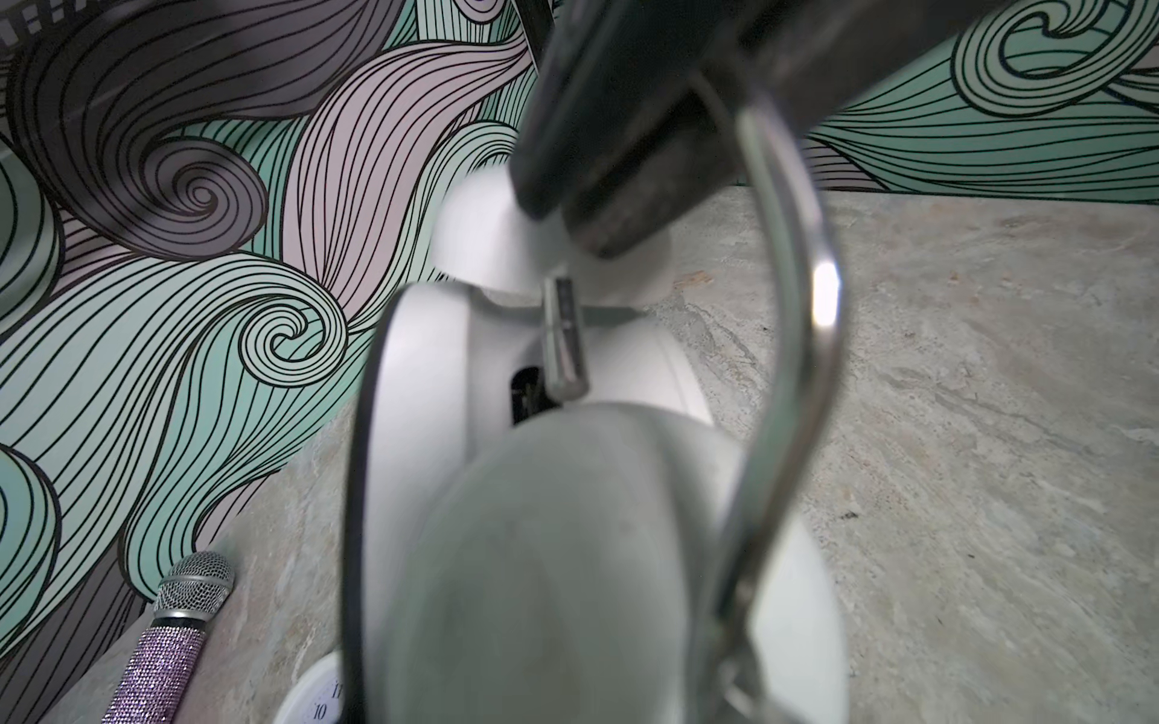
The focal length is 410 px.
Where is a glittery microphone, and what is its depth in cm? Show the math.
Location: (195, 589)
Edges: (145, 632), (197, 655)
Size in pixels = sqrt((197 - 145)^2 + (655 - 632)^2) = 57 px
True size ≈ 4.3 cm
Depth = focal length * true size / size in pixels = 410 * 4.3 / 57 = 30.9 cm
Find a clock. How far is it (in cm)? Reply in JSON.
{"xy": [320, 692], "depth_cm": 25.5}
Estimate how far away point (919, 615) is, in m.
0.206
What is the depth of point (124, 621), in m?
0.411
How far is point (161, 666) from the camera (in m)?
0.314
